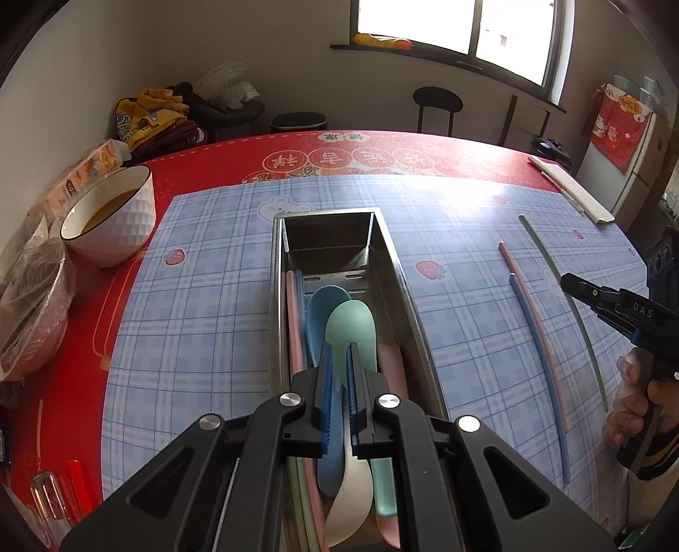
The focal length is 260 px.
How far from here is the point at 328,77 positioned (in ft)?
2.907

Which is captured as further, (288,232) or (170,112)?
(170,112)

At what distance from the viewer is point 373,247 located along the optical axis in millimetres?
238

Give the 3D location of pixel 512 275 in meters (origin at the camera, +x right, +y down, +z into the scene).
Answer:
(0.187, -0.008, 0.235)

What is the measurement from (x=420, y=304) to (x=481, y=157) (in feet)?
1.425

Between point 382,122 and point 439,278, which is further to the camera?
point 382,122

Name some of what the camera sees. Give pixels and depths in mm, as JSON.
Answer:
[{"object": "brushed metal tray", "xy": [391, 288], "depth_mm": 196}, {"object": "dimpled glazed bowl", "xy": [127, 221], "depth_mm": 209}, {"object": "glossy checked mat", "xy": [203, 271], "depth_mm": 235}]

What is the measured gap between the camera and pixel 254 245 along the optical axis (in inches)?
10.14

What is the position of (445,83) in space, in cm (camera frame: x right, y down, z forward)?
(53.2, -97.8, 92.6)

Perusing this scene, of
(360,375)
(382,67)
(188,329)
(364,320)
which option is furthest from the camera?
(382,67)

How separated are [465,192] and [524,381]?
28.1 cm

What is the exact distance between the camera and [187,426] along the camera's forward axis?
14.6 cm

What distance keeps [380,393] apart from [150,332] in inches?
8.38

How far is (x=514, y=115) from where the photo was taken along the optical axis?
1.034 m

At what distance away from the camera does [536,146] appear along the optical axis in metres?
0.964

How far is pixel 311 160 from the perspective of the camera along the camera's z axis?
0.383 metres

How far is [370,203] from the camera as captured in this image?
0.308m

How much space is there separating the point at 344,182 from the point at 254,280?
0.191 metres
